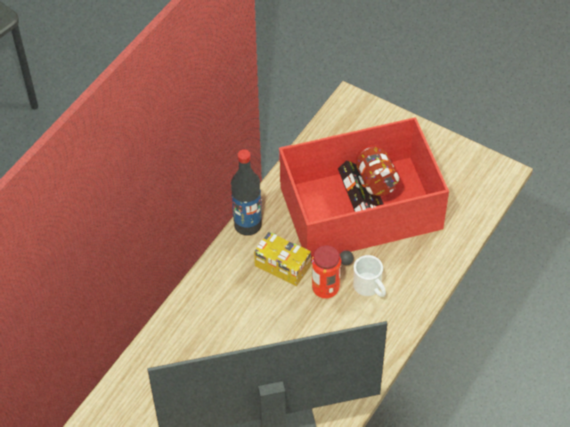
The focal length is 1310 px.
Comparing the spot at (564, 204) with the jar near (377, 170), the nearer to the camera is the jar near (377, 170).
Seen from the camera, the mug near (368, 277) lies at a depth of 3.4 m.
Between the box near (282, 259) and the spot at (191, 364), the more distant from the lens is the box near (282, 259).
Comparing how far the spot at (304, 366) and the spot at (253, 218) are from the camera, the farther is the spot at (253, 218).
